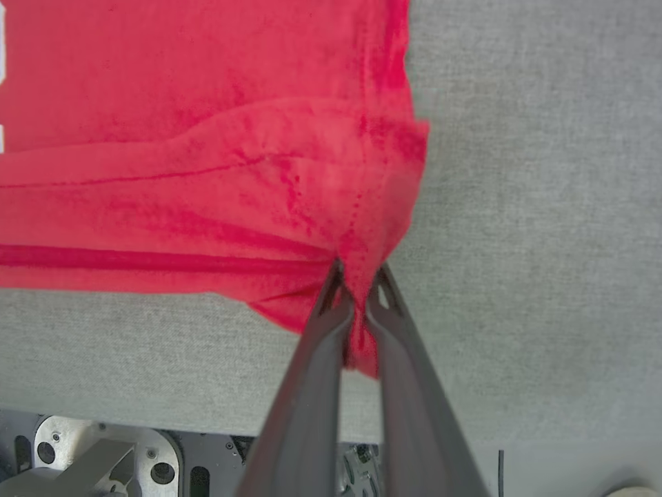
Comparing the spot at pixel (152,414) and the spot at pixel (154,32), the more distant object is the spot at pixel (152,414).
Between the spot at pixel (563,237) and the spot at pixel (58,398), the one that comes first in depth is the spot at pixel (563,237).
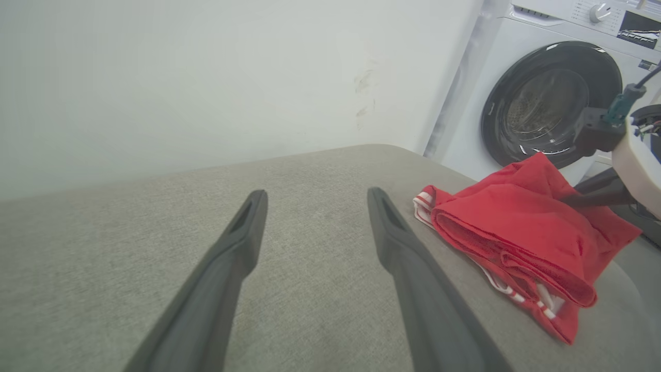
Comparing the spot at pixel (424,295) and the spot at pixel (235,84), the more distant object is the spot at pixel (235,84).
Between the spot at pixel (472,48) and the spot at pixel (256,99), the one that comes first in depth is the spot at pixel (256,99).
